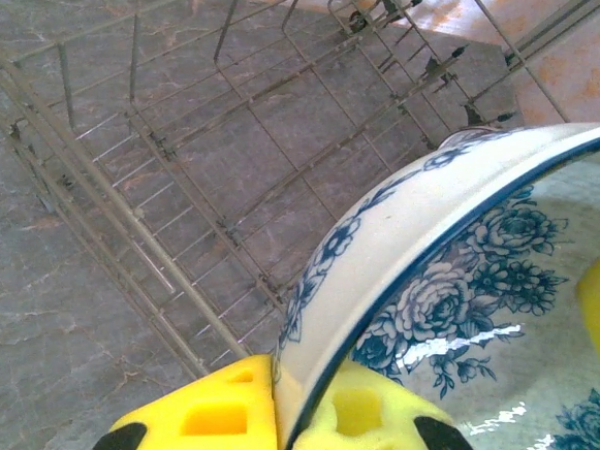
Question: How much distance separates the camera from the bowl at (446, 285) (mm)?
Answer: 127 millimetres

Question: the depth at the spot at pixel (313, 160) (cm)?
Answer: 51.0 centimetres

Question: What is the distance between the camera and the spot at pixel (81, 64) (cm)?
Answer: 43.1 centimetres

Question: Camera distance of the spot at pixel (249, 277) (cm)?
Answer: 44.3 centimetres

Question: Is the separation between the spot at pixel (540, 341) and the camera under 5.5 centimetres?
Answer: No

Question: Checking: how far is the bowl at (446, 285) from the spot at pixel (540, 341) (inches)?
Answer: 1.5 inches

